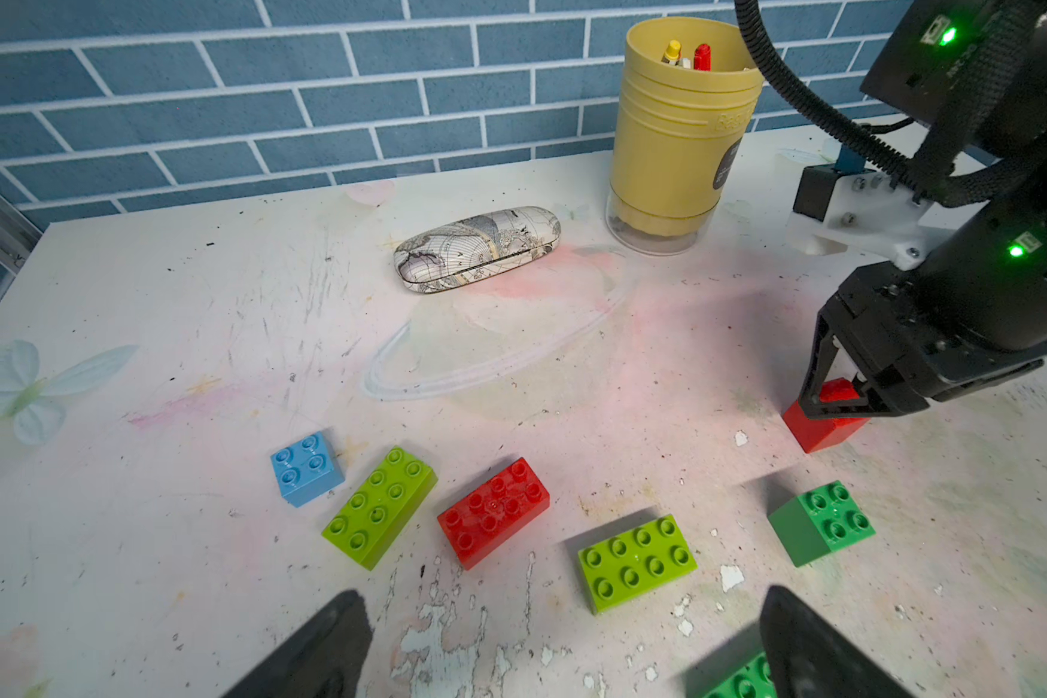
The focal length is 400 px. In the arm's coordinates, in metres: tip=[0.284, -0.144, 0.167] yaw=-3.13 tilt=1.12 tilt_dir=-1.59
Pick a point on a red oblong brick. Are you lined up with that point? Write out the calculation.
Red oblong brick: at (495, 512)
Going straight down, the gripper lands at: (545, 649)
Error right in the picture ≈ -0.032 m
Error up in the picture ≈ 0.065 m
Picture right, in the arm's axes = (cos(yaw), sin(yaw)) = (cos(-3.13), sin(-3.13)) = (-1.000, -0.012)
Picture up, in the arm's axes = (-sin(yaw), cos(yaw)) = (0.012, -1.000)
Move = error right × picture right + error up × picture up = -0.032 × (-1.000, -0.012) + 0.065 × (0.012, -1.000) = (0.033, -0.065) m
Target = tip + move = (0.284, -0.144) + (0.033, -0.065) = (0.317, -0.209) m
Length of the move = √(0.033² + (-0.065)²) = 0.073 m
Lined up (within 0.02 m)? 0.073 ≥ 0.02, so no
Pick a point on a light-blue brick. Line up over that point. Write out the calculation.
Light-blue brick: at (306, 467)
Going straight down, the gripper lands at: (545, 649)
Error right in the picture ≈ -0.158 m
Error up in the picture ≈ 0.091 m
Picture right, in the arm's axes = (cos(yaw), sin(yaw)) = (cos(-3.13), sin(-3.13)) = (-1.000, -0.012)
Picture up, in the arm's axes = (-sin(yaw), cos(yaw)) = (0.012, -1.000)
Move = error right × picture right + error up × picture up = -0.158 × (-1.000, -0.012) + 0.091 × (0.012, -1.000) = (0.159, -0.089) m
Target = tip + move = (0.284, -0.144) + (0.159, -0.089) = (0.443, -0.233) m
Length of the move = √(0.159² + (-0.089)²) = 0.182 m
Lined up already (within 0.02 m)? 0.182 ≥ 0.02, so no
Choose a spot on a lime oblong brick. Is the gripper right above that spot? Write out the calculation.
Lime oblong brick: at (637, 560)
Going straight down, the gripper lands at: (545, 649)
Error right in the picture ≈ 0.052 m
Error up in the picture ≈ 0.039 m
Picture right, in the arm's axes = (cos(yaw), sin(yaw)) = (cos(-3.13), sin(-3.13)) = (-1.000, -0.012)
Picture up, in the arm's axes = (-sin(yaw), cos(yaw)) = (0.012, -1.000)
Move = error right × picture right + error up × picture up = 0.052 × (-1.000, -0.012) + 0.039 × (0.012, -1.000) = (-0.052, -0.040) m
Target = tip + move = (0.284, -0.144) + (-0.052, -0.040) = (0.232, -0.184) m
Length of the move = √((-0.052)² + (-0.040)²) = 0.066 m
Lined up (within 0.02 m)? 0.066 ≥ 0.02, so no
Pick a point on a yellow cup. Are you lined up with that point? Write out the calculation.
Yellow cup: at (673, 135)
Going straight down, the gripper lands at: (545, 649)
Error right in the picture ≈ 0.092 m
Error up in the picture ≈ 0.312 m
Picture right, in the arm's axes = (cos(yaw), sin(yaw)) = (cos(-3.13), sin(-3.13)) = (-1.000, -0.012)
Picture up, in the arm's axes = (-sin(yaw), cos(yaw)) = (0.012, -1.000)
Move = error right × picture right + error up × picture up = 0.092 × (-1.000, -0.012) + 0.312 × (0.012, -1.000) = (-0.088, -0.313) m
Target = tip + move = (0.284, -0.144) + (-0.088, -0.313) = (0.196, -0.457) m
Length of the move = √((-0.088)² + (-0.313)²) = 0.325 m
Lined up (within 0.02 m)? 0.325 ≥ 0.02, so no
